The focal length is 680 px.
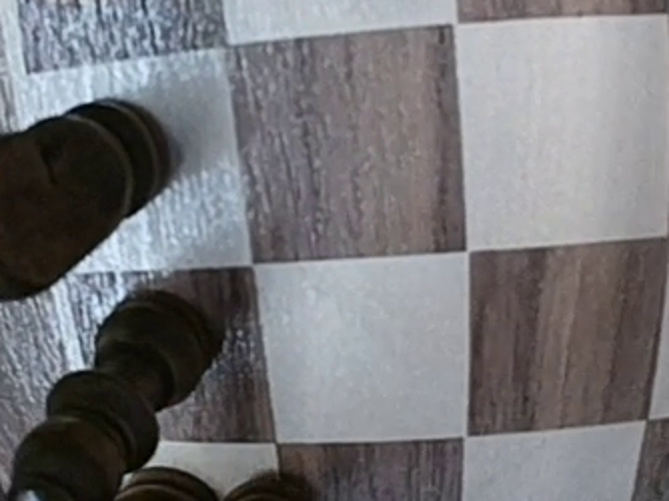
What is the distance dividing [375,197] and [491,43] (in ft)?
0.08

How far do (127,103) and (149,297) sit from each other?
0.03 meters

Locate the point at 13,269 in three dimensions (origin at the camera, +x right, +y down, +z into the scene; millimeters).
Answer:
(-30, 2, 58)

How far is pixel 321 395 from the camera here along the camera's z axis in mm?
101

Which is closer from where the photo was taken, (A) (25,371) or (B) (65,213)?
(B) (65,213)

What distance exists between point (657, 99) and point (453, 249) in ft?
0.11

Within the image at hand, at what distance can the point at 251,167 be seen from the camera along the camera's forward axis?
90 mm

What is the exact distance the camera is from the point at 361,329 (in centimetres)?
9.7

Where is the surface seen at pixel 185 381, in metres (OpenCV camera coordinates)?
(-0.020, 0.018, 0.092)

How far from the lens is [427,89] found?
8.5 centimetres

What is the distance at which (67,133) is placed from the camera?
0.07 m

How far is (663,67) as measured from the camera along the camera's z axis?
8.2 cm

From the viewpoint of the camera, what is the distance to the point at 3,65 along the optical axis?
0.09m

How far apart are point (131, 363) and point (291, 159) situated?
0.03 meters

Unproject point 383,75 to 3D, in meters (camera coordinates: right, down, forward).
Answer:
(0.006, -0.022, 0.085)

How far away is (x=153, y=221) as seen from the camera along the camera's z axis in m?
0.09

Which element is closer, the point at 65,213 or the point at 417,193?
the point at 65,213

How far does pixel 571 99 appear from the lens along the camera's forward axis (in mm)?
84

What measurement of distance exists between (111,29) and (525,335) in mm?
72

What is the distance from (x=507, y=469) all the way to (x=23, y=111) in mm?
92

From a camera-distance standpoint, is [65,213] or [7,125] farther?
[7,125]
